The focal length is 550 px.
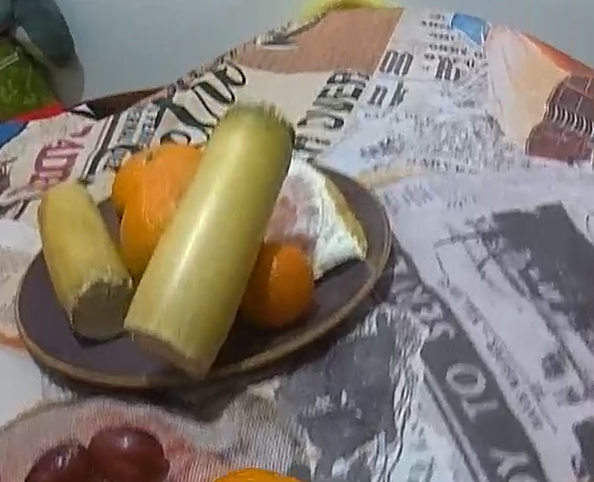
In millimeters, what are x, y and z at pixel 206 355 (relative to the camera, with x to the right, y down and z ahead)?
(-31, 40, 188)

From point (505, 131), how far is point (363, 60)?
0.680 feet

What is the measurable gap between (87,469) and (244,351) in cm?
7.7

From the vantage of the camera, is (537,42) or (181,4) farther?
(181,4)

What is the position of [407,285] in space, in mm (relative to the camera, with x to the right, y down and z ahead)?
(51, 19, 251)

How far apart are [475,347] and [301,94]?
38.0cm

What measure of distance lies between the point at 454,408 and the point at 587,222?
17.6cm

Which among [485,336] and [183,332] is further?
[485,336]

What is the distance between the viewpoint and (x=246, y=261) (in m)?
0.20

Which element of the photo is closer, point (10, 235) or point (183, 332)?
point (183, 332)

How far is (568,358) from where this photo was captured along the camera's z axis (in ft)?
0.68

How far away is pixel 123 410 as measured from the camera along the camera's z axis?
20.2 cm

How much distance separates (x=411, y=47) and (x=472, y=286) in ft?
1.42

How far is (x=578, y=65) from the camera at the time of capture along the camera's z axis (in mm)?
586

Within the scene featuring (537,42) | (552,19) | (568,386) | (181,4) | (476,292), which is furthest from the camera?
(181,4)

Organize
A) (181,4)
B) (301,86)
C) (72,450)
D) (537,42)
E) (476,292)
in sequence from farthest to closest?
(181,4) > (537,42) > (301,86) > (476,292) > (72,450)

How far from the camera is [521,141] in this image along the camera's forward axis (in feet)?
1.33

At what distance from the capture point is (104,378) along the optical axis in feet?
0.67

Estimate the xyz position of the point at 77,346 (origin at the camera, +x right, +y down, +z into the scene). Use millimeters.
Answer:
(-101, 46, 238)

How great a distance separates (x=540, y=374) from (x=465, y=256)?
83 mm

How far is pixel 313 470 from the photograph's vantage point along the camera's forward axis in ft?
0.56

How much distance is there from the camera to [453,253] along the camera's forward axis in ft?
0.89

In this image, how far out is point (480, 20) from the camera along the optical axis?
67.0 centimetres
